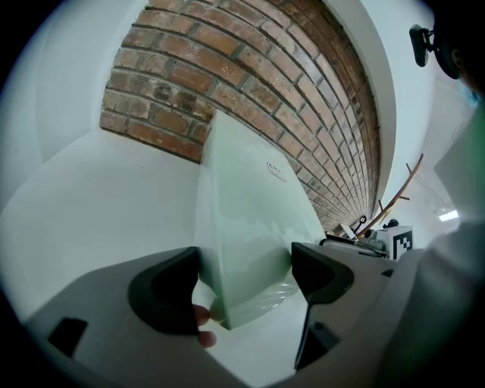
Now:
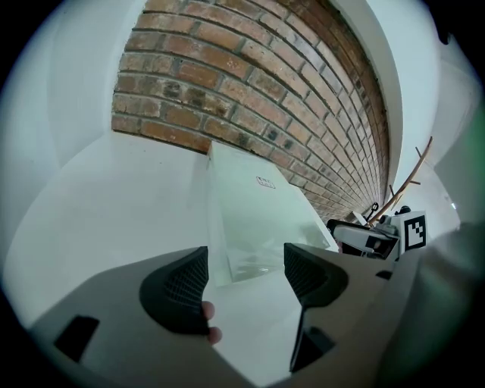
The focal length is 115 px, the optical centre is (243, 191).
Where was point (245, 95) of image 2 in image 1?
[237, 104]
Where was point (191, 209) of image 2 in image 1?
[168, 222]
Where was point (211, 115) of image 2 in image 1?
[200, 121]
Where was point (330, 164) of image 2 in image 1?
[320, 178]
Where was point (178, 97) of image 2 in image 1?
[168, 99]
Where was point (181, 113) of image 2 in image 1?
[170, 116]
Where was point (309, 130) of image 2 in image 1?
[301, 144]
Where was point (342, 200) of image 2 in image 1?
[331, 213]
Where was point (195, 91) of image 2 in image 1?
[186, 95]
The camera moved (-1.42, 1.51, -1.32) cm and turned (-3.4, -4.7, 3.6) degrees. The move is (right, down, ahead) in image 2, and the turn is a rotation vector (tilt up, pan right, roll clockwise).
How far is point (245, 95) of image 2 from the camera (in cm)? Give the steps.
In image 1: (237, 104)
Lens distortion: too large to triangulate
Depth ≈ 25.4 cm
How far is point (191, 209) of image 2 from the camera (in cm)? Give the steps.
In image 1: (168, 222)
Lens distortion: too large to triangulate
Depth ≈ 19.3 cm
